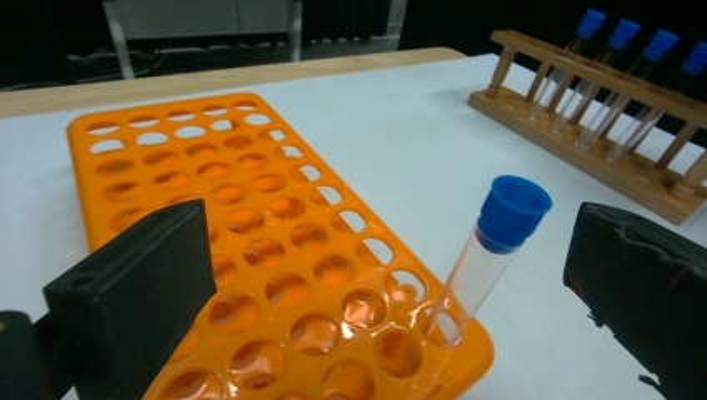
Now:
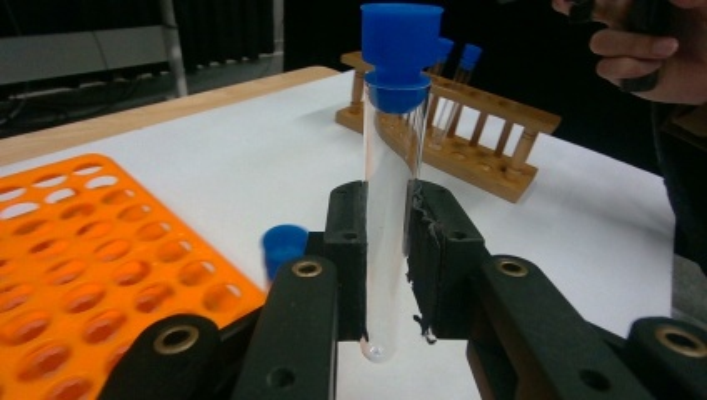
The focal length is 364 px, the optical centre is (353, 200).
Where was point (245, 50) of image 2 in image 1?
[358, 30]
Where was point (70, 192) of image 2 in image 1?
[231, 124]
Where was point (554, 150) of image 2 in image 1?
out of view
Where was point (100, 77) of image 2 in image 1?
[227, 41]
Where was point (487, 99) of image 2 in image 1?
[671, 97]
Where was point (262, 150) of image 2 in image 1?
[392, 120]
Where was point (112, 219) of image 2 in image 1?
[268, 154]
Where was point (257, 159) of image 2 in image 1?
[387, 127]
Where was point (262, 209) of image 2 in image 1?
[392, 176]
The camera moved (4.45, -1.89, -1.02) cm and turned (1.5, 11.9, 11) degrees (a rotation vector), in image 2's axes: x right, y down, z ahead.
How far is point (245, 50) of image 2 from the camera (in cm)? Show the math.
In image 1: (358, 30)
Lens distortion: small
With the camera's turn undone = (358, 30) rotated by (-1.5, -11.9, -11) degrees = (250, 46)
Disparity in x = 250 - 245 = 5 px, too small to triangulate
Depth ≈ 247.6 cm
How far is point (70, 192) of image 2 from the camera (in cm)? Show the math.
In image 1: (231, 124)
Lens distortion: small
With the camera's turn undone = (231, 124) rotated by (-1.5, -11.9, -11) degrees = (127, 161)
Disparity in x = 127 - 70 = 57 px
Pixels from centre = 127 - 353 = -226 px
Depth = (focal length × move right - pixels from centre × move ahead) / disparity = (364 × 4.45 - (-226) × (-1.02)) / 57 = (1619.8 - 230.52) / 57 = 1389.28 / 57 = 24.4 cm
